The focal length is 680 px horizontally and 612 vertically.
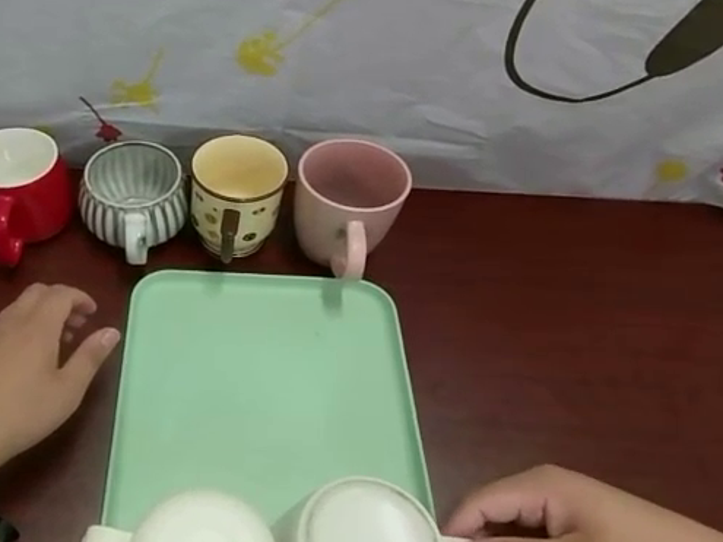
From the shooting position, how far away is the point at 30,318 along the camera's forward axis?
406 mm

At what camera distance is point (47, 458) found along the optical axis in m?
0.463

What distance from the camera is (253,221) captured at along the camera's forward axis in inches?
22.55

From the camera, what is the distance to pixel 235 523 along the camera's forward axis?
0.373 m

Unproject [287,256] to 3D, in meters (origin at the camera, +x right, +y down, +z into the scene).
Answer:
(-0.070, -0.014, 0.652)

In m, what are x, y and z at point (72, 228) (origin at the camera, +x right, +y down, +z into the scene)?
(-0.268, -0.041, 0.603)

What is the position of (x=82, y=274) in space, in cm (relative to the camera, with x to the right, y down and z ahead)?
(-23.7, 0.7, 55.9)

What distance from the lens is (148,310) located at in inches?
21.39

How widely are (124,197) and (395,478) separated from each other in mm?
335

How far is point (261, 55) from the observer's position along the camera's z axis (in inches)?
21.51

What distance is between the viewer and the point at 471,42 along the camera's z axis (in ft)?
1.832

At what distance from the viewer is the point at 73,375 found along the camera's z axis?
41.8 centimetres

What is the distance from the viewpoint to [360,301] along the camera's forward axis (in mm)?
604
